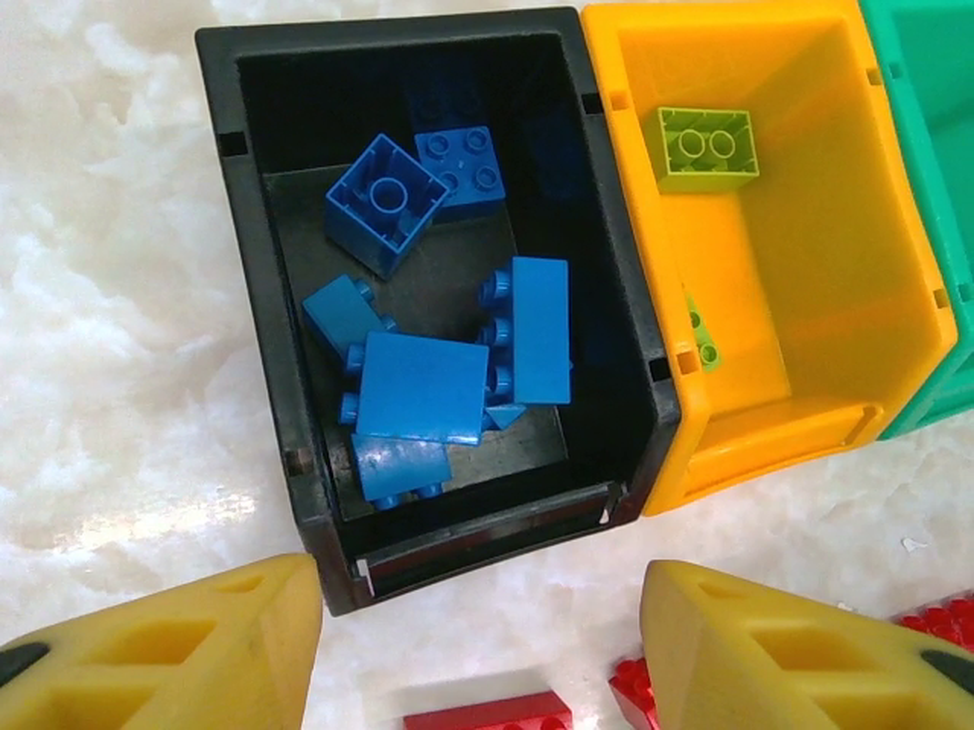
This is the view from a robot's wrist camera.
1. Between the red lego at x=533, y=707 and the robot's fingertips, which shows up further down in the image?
the red lego at x=533, y=707
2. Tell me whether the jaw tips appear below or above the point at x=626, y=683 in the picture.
above
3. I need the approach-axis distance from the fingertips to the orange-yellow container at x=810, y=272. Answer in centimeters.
19.0 centimeters
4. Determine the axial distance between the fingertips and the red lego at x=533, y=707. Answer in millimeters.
84 millimeters
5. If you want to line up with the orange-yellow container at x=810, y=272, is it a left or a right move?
right
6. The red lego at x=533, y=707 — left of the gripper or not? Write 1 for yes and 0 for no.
0
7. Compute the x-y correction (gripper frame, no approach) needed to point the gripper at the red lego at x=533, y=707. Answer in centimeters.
2.1 centimeters to the right and 15.3 centimeters down
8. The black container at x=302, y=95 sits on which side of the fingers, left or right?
left
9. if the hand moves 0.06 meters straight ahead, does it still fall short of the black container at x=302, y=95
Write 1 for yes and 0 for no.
1
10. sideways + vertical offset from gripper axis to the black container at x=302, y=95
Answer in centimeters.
5.8 centimeters to the left and 6.7 centimeters up
